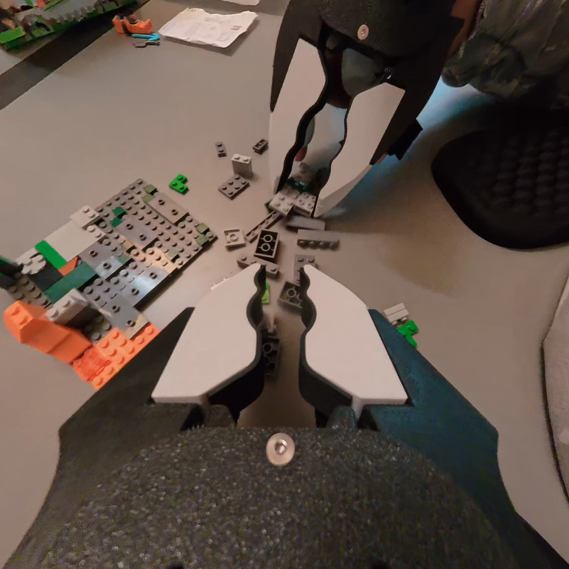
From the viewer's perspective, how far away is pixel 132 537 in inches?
1.50

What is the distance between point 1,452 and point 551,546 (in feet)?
0.984

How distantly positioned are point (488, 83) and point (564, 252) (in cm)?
16.2

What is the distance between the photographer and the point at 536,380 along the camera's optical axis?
16.1cm

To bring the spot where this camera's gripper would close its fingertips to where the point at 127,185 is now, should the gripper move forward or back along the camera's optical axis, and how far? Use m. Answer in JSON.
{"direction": "forward", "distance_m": 0.072}

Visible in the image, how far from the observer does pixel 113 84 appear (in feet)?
0.889

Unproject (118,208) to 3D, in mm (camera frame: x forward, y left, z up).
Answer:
(198, 138, 63)

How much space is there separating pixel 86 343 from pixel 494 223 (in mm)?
313

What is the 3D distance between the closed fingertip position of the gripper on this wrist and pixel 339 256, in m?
0.070

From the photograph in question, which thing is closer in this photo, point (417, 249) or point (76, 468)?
point (76, 468)

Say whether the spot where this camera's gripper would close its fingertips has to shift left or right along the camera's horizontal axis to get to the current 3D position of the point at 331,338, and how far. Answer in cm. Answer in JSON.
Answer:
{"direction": "right", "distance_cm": 1.7}

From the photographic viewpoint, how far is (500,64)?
0.194 meters

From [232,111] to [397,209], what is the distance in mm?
204

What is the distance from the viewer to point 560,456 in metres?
0.139

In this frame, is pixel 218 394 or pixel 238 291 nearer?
pixel 218 394

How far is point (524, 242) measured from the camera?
0.194m

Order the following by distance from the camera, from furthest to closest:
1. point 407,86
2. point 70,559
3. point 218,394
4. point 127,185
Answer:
1. point 127,185
2. point 407,86
3. point 218,394
4. point 70,559

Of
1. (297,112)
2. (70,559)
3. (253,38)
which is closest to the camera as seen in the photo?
(70,559)

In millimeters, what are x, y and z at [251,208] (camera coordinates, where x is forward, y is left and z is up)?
(210, 29, 67)

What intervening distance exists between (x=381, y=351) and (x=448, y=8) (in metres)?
0.167

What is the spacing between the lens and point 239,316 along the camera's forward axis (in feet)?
0.293

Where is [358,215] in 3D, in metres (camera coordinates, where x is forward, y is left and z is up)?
(0.211, -0.065, 0.061)

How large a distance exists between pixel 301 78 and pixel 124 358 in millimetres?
213

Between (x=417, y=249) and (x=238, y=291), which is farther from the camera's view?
(x=417, y=249)

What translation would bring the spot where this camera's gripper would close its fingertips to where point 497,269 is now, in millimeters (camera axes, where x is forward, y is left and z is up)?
(50, -174, 3)

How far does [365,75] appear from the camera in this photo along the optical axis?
0.155 m

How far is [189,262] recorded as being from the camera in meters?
0.188
